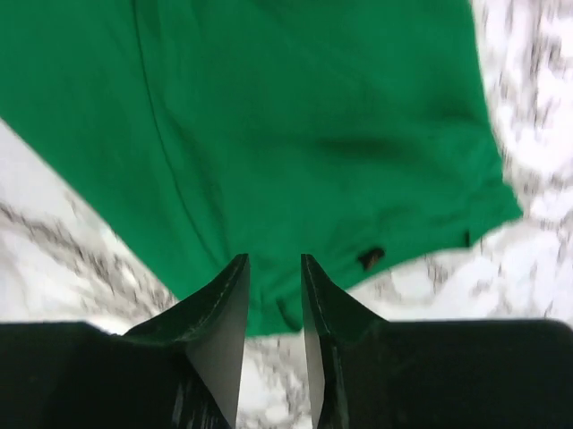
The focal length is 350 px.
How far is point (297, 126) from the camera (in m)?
0.177
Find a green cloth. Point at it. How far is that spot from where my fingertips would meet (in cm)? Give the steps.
Where the fingertips would meet: at (274, 262), depth ~ 14.9 cm
Green cloth: at (273, 130), depth ~ 17.6 cm
Forward = object depth - fingertip depth = 17.6 - 14.9 = 2.7 cm
Right of the fingertips ~ -0.2 cm
Down from the fingertips ~ -6.3 cm
Total distance = sqrt(forward**2 + right**2 + down**2) = sqrt(2.7**2 + (-0.2)**2 + (-6.3)**2) = 6.9 cm
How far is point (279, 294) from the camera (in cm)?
23.5
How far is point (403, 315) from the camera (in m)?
0.280
